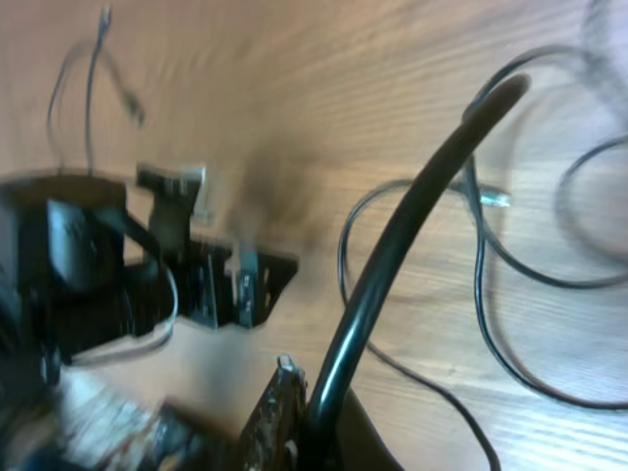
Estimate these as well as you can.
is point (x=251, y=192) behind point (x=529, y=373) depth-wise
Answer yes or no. yes
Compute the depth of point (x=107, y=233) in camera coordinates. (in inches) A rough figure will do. Approximately 10 inches.
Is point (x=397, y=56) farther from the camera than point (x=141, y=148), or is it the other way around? That would be point (x=141, y=148).
